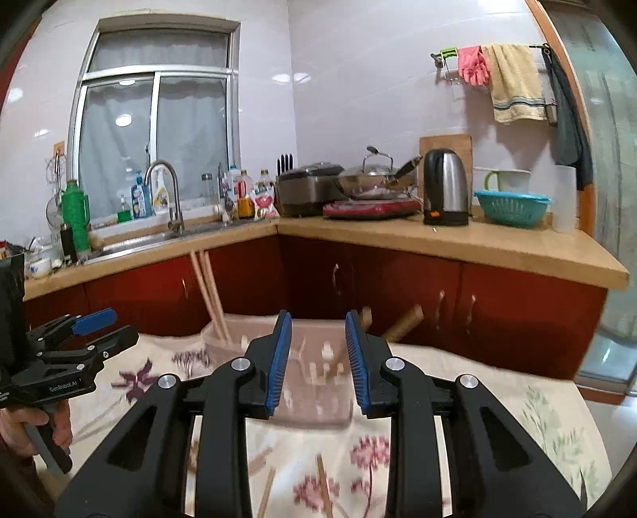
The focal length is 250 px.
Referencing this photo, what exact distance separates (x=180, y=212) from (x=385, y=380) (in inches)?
50.59

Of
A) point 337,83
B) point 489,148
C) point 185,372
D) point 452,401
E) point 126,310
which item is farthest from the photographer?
point 337,83

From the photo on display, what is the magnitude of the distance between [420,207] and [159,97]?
1.688m

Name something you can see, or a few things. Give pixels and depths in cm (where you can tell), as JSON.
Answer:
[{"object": "translucent pinkish utensil holder", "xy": [311, 398], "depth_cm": 26.0}, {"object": "teal basket", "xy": [511, 207], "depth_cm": 56.3}, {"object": "wooden handle", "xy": [404, 325]}, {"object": "L-shaped counter", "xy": [457, 243], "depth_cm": 46.4}]

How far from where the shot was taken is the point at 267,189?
4.122 ft

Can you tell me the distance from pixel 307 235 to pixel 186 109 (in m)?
1.325

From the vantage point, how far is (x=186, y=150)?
1.318 m

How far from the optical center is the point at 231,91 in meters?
1.342

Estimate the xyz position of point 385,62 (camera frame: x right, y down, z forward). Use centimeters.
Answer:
(35.3, -103.5, 97.3)

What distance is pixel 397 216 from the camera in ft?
2.793

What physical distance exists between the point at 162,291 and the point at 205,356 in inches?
15.16

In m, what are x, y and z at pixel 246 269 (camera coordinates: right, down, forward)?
(-0.284, 0.048, 0.929)

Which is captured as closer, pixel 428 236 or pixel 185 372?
pixel 185 372

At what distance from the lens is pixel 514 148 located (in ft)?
2.203

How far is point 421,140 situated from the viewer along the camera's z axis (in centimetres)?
97.0

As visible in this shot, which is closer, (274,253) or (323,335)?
(323,335)

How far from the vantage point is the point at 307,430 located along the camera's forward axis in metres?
0.277

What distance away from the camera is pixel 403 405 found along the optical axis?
5.9 centimetres
